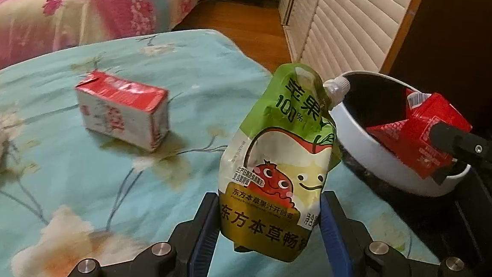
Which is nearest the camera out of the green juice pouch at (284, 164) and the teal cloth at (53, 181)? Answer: Going with the green juice pouch.
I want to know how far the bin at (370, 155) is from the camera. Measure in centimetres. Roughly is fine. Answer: The depth is 23 centimetres.
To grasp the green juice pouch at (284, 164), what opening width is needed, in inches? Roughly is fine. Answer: The green juice pouch at (284, 164): about 2 inches.
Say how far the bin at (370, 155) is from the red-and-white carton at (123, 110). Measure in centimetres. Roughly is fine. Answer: 21 centimetres
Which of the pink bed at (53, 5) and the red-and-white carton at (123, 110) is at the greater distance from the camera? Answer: The pink bed sits farther back.
